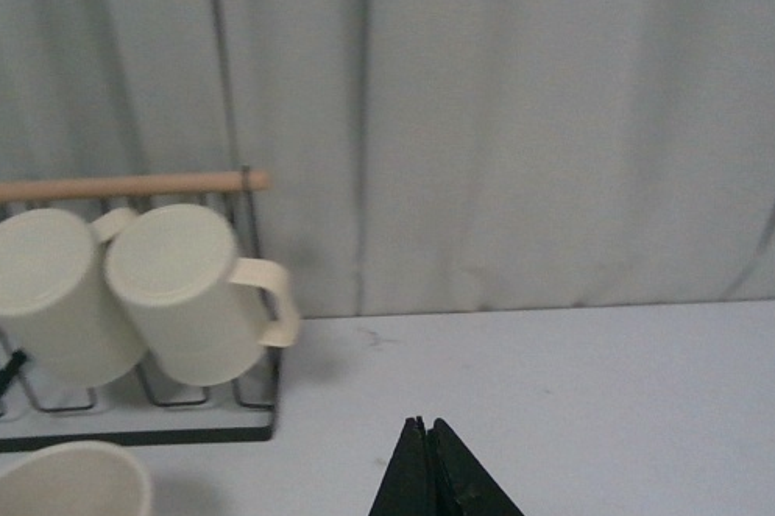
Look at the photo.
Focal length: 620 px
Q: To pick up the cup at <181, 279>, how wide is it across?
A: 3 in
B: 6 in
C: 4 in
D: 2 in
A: A
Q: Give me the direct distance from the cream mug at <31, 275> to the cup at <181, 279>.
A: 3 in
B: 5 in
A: A
